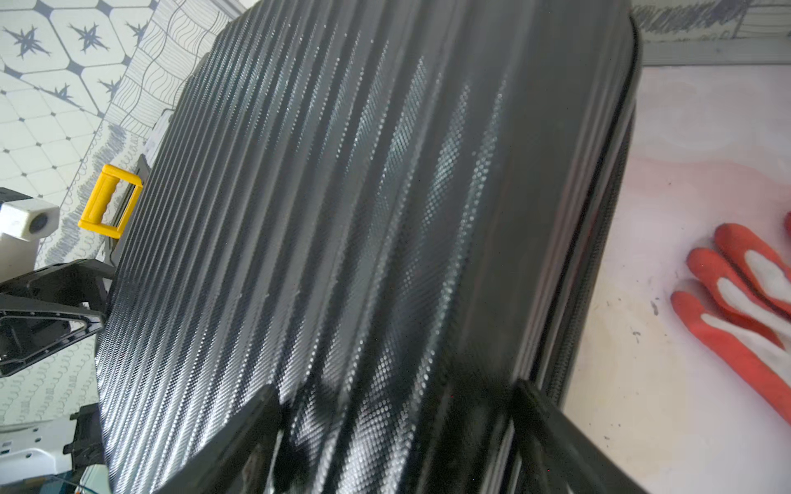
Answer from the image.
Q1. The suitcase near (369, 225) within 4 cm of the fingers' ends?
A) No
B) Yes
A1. A

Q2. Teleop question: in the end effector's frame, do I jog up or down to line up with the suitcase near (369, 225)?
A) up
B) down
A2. A

